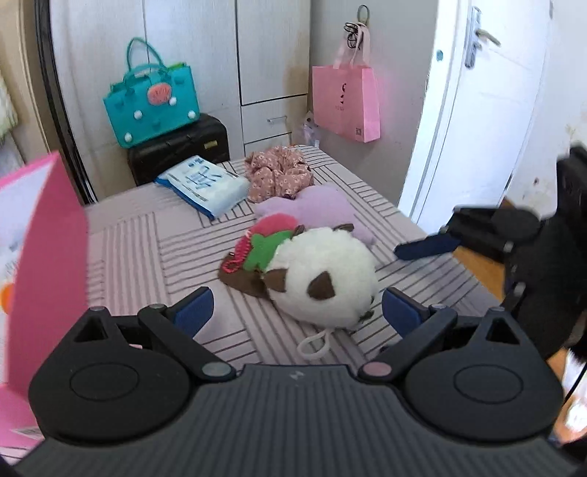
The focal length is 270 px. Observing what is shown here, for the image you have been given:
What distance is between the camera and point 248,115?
1123 mm

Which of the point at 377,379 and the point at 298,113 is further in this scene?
the point at 298,113

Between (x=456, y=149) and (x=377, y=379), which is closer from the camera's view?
(x=377, y=379)

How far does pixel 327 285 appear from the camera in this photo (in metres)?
0.17

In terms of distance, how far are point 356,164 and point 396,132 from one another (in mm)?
271

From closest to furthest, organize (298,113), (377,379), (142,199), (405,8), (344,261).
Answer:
(377,379) → (344,261) → (142,199) → (405,8) → (298,113)

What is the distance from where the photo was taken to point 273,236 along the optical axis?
8.73 inches

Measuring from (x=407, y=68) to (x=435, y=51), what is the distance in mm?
114

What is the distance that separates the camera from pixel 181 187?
1.081 feet

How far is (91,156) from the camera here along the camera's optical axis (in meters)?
0.82

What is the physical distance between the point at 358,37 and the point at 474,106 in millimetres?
481

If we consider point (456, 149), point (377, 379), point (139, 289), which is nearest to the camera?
point (377, 379)

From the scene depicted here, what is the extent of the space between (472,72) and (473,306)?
843 millimetres

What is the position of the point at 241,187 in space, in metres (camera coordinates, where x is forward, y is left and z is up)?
(0.339, 0.068, 0.049)

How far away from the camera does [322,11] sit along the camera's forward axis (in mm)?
902

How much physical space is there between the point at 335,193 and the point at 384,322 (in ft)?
0.48

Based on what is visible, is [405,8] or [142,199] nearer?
[142,199]

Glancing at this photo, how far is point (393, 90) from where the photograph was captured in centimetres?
76.4

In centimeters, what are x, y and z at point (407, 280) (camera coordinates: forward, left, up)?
(25.0, -10.9, -5.2)

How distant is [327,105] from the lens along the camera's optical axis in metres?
0.99

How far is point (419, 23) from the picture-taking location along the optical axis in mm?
568

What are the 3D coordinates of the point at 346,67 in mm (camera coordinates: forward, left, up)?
(842, -180, 562)

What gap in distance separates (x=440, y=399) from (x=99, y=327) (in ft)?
0.34
